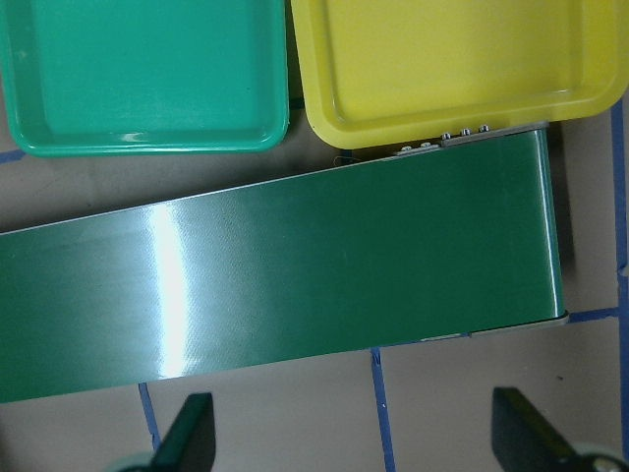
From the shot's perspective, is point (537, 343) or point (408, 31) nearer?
point (408, 31)

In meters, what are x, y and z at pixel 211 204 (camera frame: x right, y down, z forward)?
(-0.084, -0.026, 0.367)

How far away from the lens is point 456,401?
45.8 cm

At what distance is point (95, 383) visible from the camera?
0.40 m

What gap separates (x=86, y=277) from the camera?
0.38 metres

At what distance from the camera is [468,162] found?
1.145 feet

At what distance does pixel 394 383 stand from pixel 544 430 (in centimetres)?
35.5

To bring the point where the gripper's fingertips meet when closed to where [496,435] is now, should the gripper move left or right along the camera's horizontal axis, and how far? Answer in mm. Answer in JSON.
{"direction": "right", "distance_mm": 44}

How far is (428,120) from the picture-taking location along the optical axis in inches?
15.09

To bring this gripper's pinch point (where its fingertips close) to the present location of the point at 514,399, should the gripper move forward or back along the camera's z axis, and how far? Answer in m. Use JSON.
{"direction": "back", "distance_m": 0.026}

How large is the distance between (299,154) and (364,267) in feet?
0.42

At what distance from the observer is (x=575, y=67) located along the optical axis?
1.275ft

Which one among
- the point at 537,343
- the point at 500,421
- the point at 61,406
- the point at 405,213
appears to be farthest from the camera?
the point at 61,406

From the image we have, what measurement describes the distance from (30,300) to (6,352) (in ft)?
0.18

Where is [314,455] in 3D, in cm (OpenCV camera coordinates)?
(-0.2, 23.0, 47.9)

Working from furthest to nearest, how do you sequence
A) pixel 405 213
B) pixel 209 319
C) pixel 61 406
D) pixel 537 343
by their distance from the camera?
pixel 61 406 → pixel 537 343 → pixel 209 319 → pixel 405 213

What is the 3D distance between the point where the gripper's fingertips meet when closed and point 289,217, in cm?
21.9

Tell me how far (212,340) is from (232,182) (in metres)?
0.15

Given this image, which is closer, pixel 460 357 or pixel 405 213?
pixel 405 213

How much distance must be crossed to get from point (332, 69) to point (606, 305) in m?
0.34

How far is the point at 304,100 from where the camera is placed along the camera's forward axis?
383mm

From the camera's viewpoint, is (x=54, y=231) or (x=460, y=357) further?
(x=460, y=357)

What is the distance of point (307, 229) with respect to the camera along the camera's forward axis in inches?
14.39

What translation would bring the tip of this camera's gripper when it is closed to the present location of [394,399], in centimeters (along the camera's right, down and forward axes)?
(6.7, 10.7, 30.1)

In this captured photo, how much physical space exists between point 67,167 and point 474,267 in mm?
383

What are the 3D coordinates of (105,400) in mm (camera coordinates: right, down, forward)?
(-223, 174, 482)

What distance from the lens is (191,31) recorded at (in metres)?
0.41
